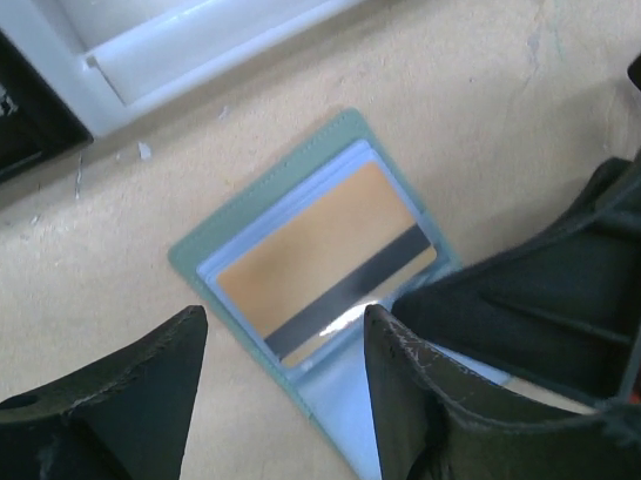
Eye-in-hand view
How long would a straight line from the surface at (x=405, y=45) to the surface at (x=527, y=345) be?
Close to 13.8 centimeters.
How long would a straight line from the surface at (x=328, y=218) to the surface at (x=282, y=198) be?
Close to 2.3 centimeters.
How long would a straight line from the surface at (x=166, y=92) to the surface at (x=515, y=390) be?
Close to 21.8 centimeters.
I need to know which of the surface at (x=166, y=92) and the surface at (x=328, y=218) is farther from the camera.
The surface at (x=328, y=218) is the farther one.
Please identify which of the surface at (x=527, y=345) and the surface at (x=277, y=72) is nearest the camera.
The surface at (x=527, y=345), it seems.
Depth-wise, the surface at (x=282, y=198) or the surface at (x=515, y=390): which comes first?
It looks like the surface at (x=282, y=198) is nearer.
